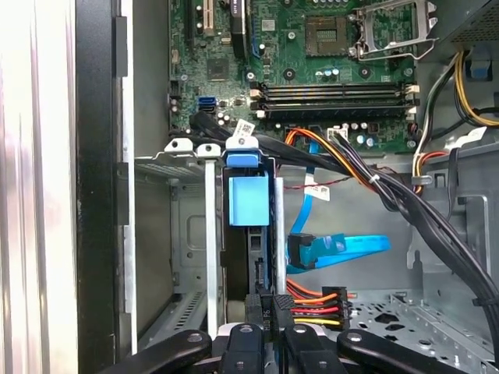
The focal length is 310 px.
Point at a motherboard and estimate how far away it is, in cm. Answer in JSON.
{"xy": [270, 64], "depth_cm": 31.5}
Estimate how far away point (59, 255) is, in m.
0.336
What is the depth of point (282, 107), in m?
0.289
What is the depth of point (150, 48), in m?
0.254
